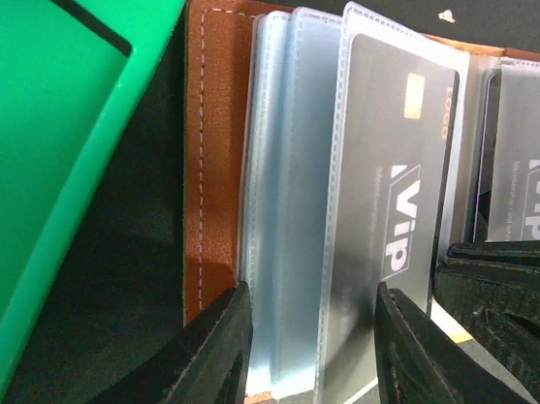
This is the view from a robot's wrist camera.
> What would it take, sideways and vertically, for the arm to point at the brown leather card holder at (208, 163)? Answer in a sentence.
Translate 2.4 cm to the left and 3.6 cm up.
> How far forward until the jaws are level with the brown leather card holder? Answer in a sentence.
The brown leather card holder is 0.8 cm ahead.
> The green-and-white tray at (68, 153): how far above or below the gripper axis, as the wrist camera sees it? Answer in a sentence.
The green-and-white tray is 5.2 cm up.
> Q: lateral offset of the green-and-white tray from the end effector's fingertips. Tell me briefly.
Approximately 3.3 cm to the left.
